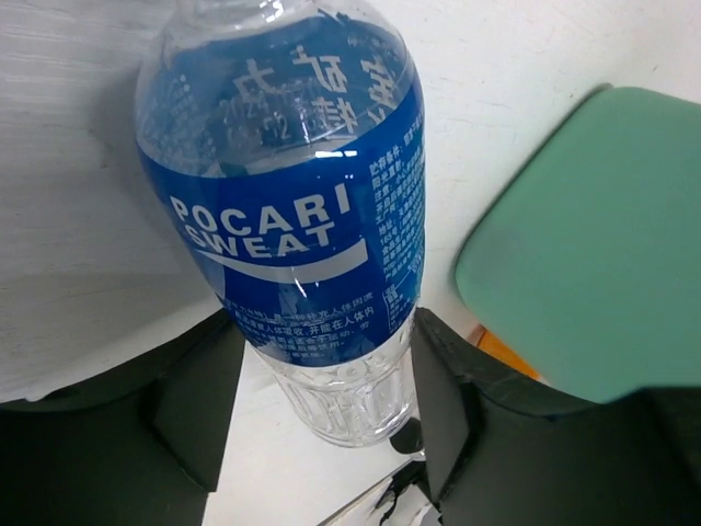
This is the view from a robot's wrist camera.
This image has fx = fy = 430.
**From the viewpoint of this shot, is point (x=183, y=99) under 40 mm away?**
no

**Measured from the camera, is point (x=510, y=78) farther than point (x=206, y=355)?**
yes

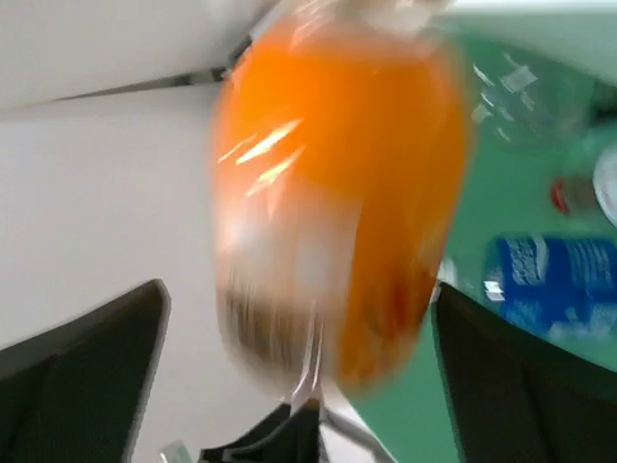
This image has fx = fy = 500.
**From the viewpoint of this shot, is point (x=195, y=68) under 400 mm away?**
no

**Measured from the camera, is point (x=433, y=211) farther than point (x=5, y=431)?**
yes

